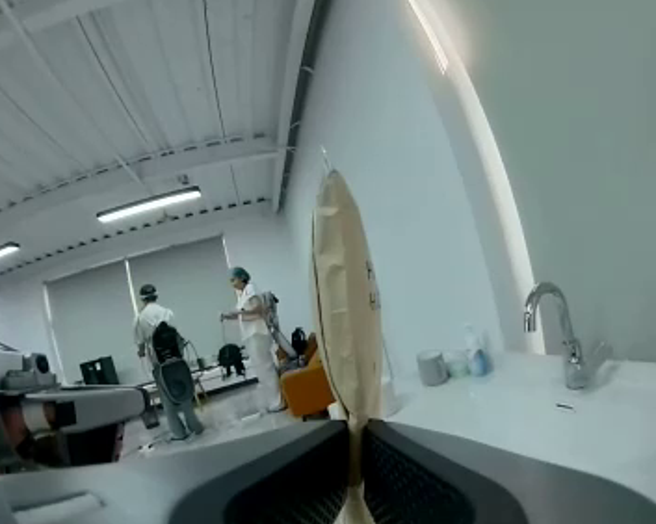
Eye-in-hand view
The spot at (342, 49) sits 137 centimetres from the camera.
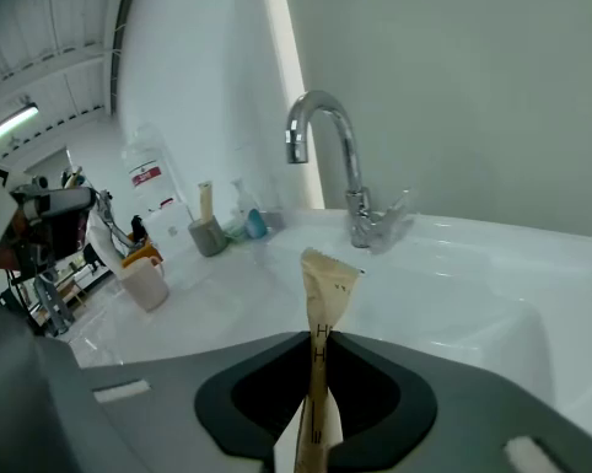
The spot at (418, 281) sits 23 centimetres from the camera.
